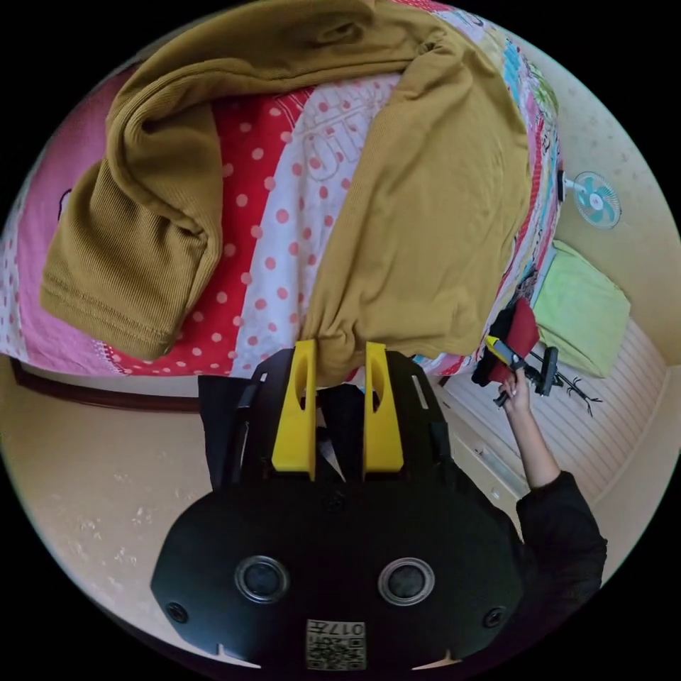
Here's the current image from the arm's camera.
Could you estimate how far the spot at pixel (x=284, y=455) is from the camera?
6.4 cm

I want to know how far the spot at pixel (x=277, y=267) is from the camera.
12.5 cm

As seen in the photo, which lies farther from the camera: the spot at pixel (x=252, y=330) or the spot at pixel (x=486, y=243)?
the spot at pixel (x=486, y=243)

Which has the larger depth value, the spot at pixel (x=369, y=447) or the spot at pixel (x=277, y=184)?
the spot at pixel (x=277, y=184)

Please report the distance between the lens and the spot at pixel (x=213, y=216).
7.6 cm

How far does the spot at pixel (x=369, y=447) sit from the spot at pixel (x=277, y=184)?
14.8 cm

